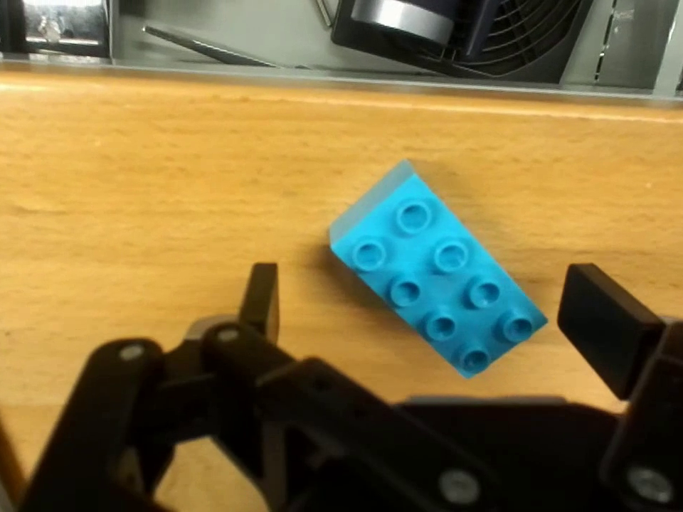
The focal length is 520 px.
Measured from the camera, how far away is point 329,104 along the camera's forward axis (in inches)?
7.20

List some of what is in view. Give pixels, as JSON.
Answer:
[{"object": "brick", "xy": [440, 277]}]

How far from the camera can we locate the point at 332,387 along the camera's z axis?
0.090m

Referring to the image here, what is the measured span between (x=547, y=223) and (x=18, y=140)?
0.643 feet

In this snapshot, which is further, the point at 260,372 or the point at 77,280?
the point at 77,280

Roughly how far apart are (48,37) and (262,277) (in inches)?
10.21

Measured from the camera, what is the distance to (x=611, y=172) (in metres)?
0.195

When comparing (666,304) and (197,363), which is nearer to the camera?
(197,363)

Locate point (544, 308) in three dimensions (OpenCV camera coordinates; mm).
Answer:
(83, 22, 216)

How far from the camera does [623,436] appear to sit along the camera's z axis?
0.077 meters

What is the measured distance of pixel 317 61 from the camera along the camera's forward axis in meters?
0.320

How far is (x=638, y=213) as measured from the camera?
202 millimetres

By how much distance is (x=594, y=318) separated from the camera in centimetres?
14.4

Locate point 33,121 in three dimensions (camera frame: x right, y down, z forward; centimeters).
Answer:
(-10.8, -4.7, 18.0)

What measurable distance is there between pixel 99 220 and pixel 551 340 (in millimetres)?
188

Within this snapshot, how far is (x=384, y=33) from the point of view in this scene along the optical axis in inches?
10.85

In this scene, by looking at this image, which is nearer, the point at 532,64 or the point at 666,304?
the point at 666,304

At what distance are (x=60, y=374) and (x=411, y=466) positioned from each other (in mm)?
197
